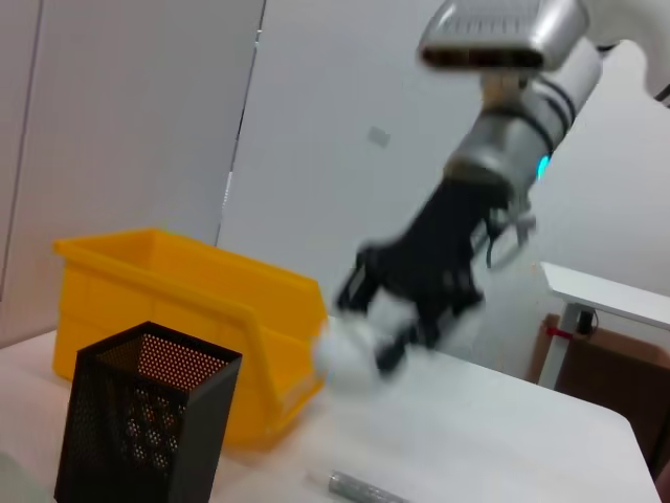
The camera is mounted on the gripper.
What is the true 3D distance from the pen holder @ (x=141, y=420) to the trash can @ (x=179, y=284)? 14.7 cm
Tell me which of pixel (x=243, y=204) and the pen holder @ (x=141, y=420) is more distant from the lens. Pixel (x=243, y=204)
need distance pixel (x=418, y=21) to pixel (x=190, y=130) 32.1 cm
So how far is pixel (x=207, y=442) from pixel (x=258, y=42)? 63.8 cm
Can you tell me which is farther away, the trash can @ (x=179, y=284) or pixel (x=207, y=442)? The trash can @ (x=179, y=284)
Give me the depth of pixel (x=418, y=21). 81.8 cm
